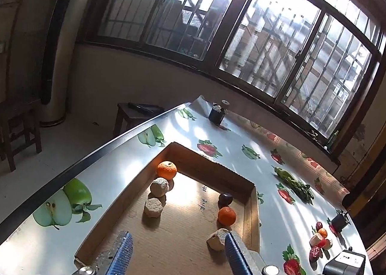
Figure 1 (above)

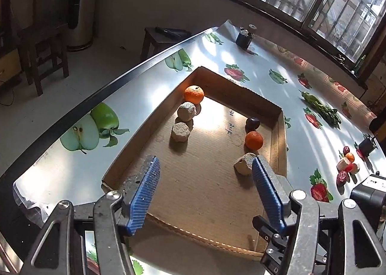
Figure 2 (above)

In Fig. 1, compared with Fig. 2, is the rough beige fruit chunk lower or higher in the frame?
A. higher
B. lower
B
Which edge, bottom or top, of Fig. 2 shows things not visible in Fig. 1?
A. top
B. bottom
B
